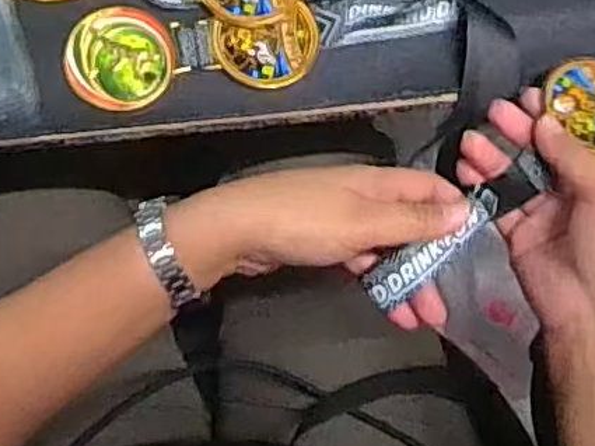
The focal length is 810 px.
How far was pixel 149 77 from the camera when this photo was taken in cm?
46.3

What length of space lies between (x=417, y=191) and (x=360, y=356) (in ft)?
0.752

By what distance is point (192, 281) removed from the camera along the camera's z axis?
0.392 metres

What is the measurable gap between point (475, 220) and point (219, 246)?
15.3 centimetres

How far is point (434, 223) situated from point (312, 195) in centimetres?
6.4

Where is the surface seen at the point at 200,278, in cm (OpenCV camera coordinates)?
(-4.7, 2.7, 39.3)

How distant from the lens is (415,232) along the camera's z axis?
1.304 feet

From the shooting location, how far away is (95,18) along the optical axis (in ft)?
1.530

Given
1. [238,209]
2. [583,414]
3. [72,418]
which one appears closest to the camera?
[238,209]

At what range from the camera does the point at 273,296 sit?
2.122 ft

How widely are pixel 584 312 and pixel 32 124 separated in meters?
0.314

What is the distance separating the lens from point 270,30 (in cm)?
47.2

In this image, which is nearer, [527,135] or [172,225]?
[172,225]

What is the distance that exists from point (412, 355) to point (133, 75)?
1.014ft

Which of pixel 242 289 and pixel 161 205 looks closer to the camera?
pixel 161 205

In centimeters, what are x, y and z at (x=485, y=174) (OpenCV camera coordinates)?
(10.1, -2.6, 44.3)

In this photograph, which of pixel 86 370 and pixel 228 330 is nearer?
pixel 86 370

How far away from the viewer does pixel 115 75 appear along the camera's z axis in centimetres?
46.0

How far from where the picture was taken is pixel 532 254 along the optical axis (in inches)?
17.42

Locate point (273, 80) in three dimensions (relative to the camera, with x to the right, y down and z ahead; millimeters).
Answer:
(-14, -82, 462)

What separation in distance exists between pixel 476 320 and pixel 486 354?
0.088 ft

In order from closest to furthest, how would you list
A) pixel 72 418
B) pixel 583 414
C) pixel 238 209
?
pixel 238 209, pixel 583 414, pixel 72 418

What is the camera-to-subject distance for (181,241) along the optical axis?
0.381 metres
